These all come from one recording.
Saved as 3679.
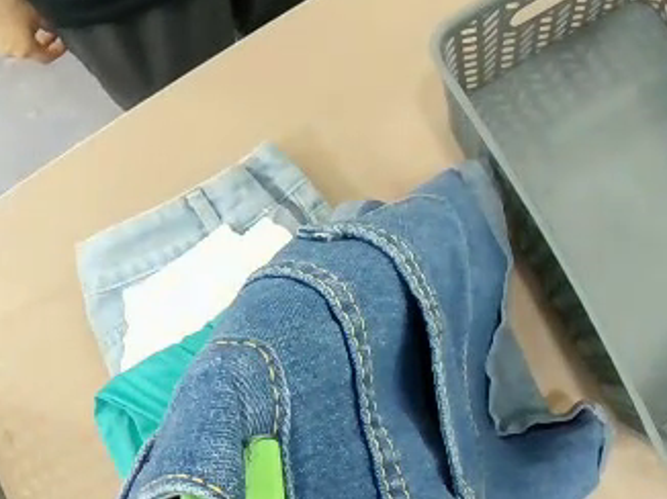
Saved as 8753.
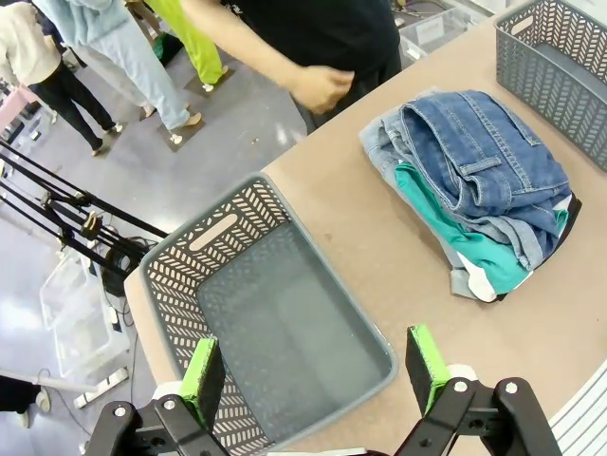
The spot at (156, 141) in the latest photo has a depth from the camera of 226.8 cm.
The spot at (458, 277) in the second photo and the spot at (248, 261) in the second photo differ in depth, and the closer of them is the spot at (458, 277) in the second photo.
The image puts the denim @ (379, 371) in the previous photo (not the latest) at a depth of 19.4 cm.
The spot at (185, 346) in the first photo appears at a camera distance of 47.7 cm.
